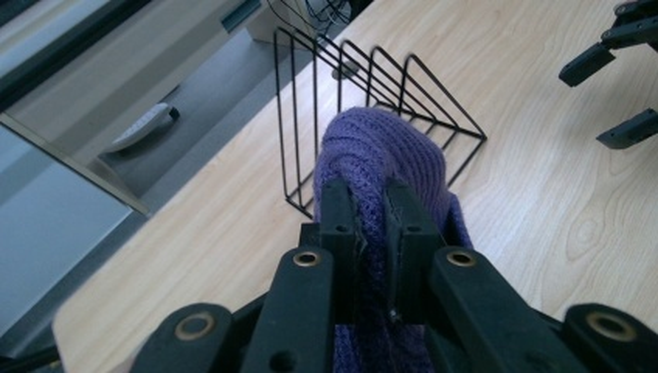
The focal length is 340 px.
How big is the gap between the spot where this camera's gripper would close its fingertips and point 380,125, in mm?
34

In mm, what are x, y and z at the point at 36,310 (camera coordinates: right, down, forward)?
(-1127, 474, 1287)

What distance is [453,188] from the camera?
1.174ft

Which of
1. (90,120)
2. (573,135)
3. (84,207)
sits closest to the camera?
(573,135)

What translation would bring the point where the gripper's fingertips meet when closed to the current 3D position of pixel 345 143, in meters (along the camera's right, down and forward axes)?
(-0.004, -0.022, 0.004)

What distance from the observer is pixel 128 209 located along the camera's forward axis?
4.543 feet

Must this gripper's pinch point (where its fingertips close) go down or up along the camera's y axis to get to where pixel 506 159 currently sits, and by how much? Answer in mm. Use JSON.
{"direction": "up", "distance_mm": 37}

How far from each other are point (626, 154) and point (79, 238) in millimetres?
1607

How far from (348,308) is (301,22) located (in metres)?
1.79

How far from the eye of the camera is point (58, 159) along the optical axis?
1.14 m

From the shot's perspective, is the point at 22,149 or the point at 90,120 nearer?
the point at 22,149

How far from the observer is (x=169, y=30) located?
1244 millimetres

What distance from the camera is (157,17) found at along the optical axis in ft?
3.94

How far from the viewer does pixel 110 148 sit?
66.44 inches

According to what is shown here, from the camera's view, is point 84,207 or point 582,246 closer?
point 582,246

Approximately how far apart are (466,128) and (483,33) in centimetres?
18.5

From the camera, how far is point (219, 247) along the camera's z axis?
426 mm

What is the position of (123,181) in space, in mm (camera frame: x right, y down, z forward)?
(-1004, -28, 1632)

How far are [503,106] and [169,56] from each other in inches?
50.07

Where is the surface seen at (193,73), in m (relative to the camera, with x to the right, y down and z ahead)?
(-0.822, -0.681, 2.025)

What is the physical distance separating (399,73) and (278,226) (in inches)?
11.14

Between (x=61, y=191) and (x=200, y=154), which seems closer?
(x=61, y=191)

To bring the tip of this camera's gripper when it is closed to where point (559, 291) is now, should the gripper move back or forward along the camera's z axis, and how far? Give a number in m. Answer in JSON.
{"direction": "forward", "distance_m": 0.158}

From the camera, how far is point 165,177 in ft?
5.03

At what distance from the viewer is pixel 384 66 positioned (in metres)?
0.52

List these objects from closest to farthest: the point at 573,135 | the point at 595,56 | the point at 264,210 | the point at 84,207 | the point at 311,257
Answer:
the point at 311,257 → the point at 595,56 → the point at 573,135 → the point at 264,210 → the point at 84,207

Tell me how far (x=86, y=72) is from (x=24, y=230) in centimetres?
59.2
